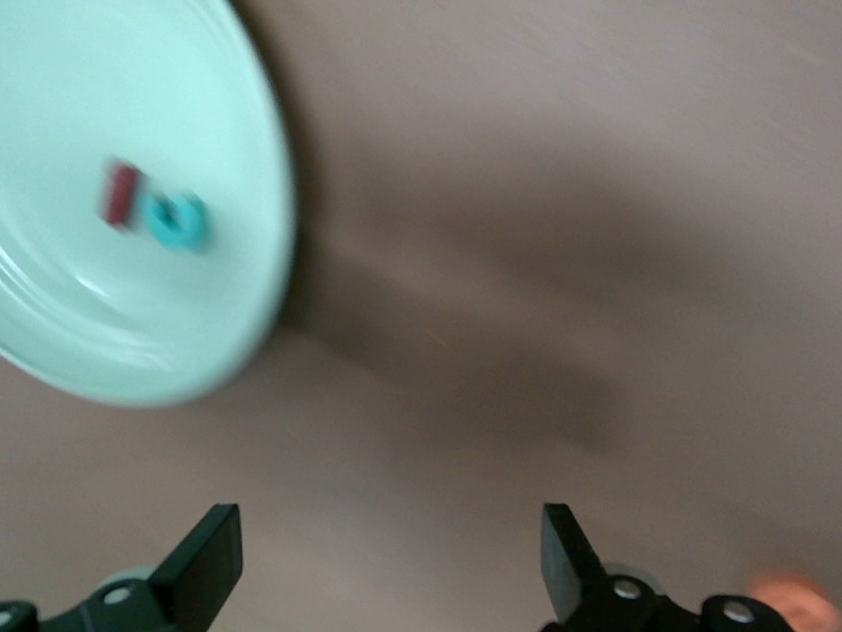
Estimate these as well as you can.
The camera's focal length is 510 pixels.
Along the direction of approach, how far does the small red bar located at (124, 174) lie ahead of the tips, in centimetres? 4.9 cm more.
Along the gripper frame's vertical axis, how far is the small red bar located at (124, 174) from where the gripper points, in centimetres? The gripper should go 11.7 cm up.
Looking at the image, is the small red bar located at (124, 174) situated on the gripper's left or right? I'd say left.
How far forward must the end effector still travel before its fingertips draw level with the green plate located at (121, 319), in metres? The green plate located at (121, 319): 0.071 m.
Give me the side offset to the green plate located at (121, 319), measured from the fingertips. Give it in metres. It comes to 0.128 m to the left.
